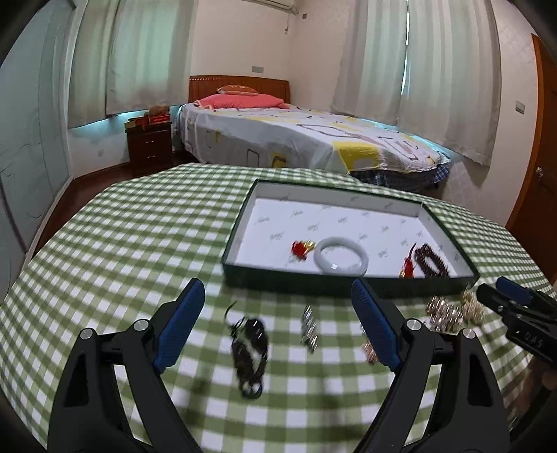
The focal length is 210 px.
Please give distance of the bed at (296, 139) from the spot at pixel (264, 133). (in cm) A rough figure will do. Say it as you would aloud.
Eighteen centimetres
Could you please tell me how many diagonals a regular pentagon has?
A regular pentagon has five diagonals.
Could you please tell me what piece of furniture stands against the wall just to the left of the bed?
A dark wooden nightstand
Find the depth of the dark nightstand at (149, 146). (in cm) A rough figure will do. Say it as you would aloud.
One hundred sixty-five centimetres
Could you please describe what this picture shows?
A black gripper reaches over a table with a patterned cloth, where small beaded items lie in and around a black-rimmed white tray, with a bed and curtains in the background.
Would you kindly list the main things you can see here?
Bed, nightstand, curtains, patterned tablecloth, black-rimmed white tray, beaded items, white ring, gripper fingers
